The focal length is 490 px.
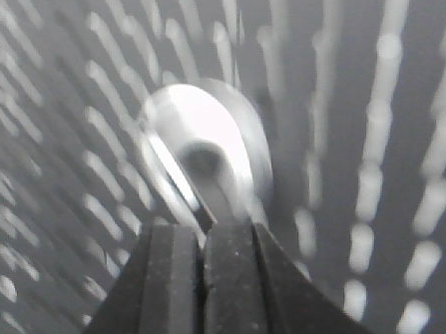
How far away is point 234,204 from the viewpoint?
0.18 metres

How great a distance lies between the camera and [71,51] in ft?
0.61

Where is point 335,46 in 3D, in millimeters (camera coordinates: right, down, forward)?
(34, -36, 148)

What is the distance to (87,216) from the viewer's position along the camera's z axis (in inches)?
7.70

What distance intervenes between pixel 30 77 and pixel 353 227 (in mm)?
135

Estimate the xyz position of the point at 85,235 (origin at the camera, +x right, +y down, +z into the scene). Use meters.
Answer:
(-0.055, 0.027, 0.198)

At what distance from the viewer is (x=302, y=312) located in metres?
0.08

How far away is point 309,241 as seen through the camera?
0.18m

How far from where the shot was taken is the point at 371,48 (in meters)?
0.14

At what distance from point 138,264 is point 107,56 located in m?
0.11

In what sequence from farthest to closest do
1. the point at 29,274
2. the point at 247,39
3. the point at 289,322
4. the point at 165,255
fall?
the point at 29,274 → the point at 247,39 → the point at 165,255 → the point at 289,322

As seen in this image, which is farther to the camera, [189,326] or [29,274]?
[29,274]

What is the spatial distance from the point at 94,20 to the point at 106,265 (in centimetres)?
9.8

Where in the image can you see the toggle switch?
(207, 155)

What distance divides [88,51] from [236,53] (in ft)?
0.19

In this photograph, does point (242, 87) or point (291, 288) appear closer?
point (291, 288)

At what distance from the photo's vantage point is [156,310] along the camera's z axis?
0.274 ft

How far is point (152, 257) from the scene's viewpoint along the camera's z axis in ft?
0.32
